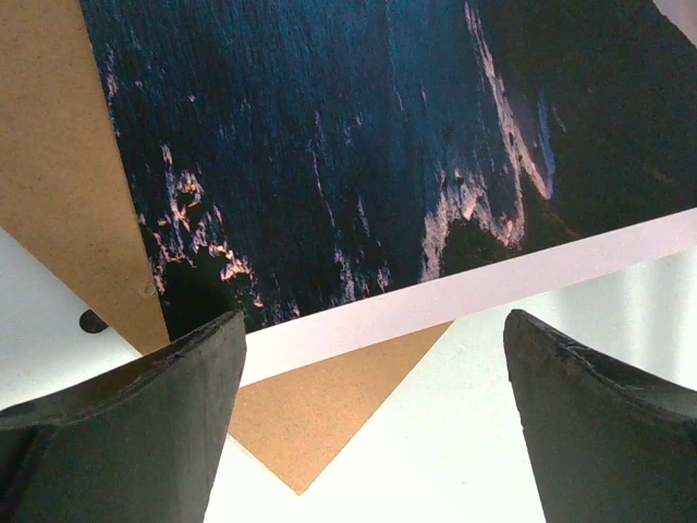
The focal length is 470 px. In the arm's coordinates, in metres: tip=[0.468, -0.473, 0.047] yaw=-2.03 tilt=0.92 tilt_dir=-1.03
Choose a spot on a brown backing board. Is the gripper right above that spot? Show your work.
Brown backing board: at (11, 131)
Where the gripper would land: (329, 306)
Offset right in the picture: about -0.087 m
Offset up in the picture: about 0.055 m
Picture right, in the arm's axes = (cos(yaw), sin(yaw)) = (cos(-2.03), sin(-2.03)) = (-0.443, -0.896)
Picture up, in the arm's axes = (-sin(yaw), cos(yaw)) = (0.896, -0.443)
Move = offset right * picture right + offset up * picture up = -0.087 * (-0.443, -0.896) + 0.055 * (0.896, -0.443) = (0.088, 0.054) m
Target = tip + move = (0.468, -0.473) + (0.088, 0.054) = (0.556, -0.419) m
Length of the move = sqrt(0.088^2 + 0.054^2) = 0.103 m
Lined up (within 0.02 m)? 0.103 >= 0.02, so no
